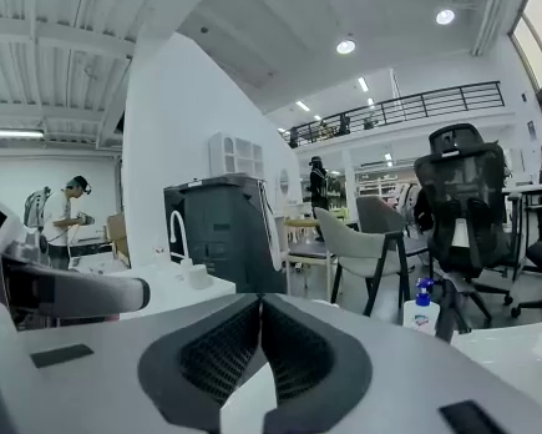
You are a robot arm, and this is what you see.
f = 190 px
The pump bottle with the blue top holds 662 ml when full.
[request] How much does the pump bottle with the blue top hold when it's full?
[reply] It holds 662 ml when full.
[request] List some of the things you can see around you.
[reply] Chairs, a pump bottle, a white faucet, people, a railing
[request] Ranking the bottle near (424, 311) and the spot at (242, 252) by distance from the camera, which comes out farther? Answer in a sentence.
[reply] Given the bottle near (424, 311) and the spot at (242, 252), the farther one from the lens is the spot at (242, 252).
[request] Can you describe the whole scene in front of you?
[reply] I'm in a bright, white-walled indoor space with high ceilings and an upper level behind a dark railing. A dark gripper fills the bottom of my view, with a white faucet, a pump bottle and several chairs beyond it. A person wearing dark headgear stands on the left, and another figure in dark clothes is farther back.
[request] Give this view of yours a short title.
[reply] Gripper's View of a Bright Workspace
